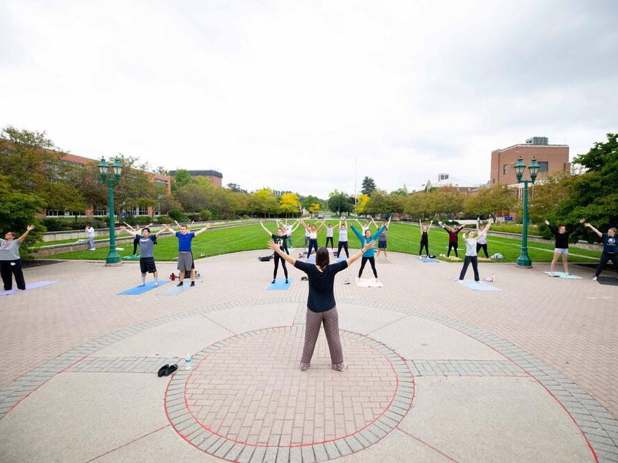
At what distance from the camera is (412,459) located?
2.98 meters

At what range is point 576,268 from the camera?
1300 cm

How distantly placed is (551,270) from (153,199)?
127 ft

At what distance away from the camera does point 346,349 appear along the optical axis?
5.54 meters

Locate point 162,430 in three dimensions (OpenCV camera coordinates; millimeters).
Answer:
(-1672, 2290, 3574)

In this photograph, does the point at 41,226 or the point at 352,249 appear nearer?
the point at 41,226

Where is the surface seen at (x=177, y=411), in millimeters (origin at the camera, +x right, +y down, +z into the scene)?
(-1646, 2270, 3905)

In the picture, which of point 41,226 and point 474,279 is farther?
point 41,226

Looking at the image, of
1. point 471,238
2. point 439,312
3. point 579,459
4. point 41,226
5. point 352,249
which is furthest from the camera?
point 352,249

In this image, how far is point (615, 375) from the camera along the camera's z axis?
14.5ft

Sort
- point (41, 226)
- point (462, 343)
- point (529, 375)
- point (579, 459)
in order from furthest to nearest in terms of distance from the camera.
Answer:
point (41, 226) → point (462, 343) → point (529, 375) → point (579, 459)

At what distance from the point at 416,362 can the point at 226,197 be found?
203 ft

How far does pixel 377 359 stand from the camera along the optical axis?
510 cm

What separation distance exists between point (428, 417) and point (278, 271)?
32.7 feet

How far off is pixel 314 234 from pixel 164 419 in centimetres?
1104

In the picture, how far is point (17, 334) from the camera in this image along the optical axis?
6584 millimetres

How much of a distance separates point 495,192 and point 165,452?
39639 mm

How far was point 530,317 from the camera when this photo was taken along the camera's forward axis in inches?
276

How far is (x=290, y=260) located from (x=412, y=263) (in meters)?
11.5

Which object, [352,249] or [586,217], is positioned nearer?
[586,217]

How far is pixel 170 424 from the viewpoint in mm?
3660

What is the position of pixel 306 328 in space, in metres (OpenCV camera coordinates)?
(-0.02, 1.48, 4.65)

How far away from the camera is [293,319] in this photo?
7.14 m
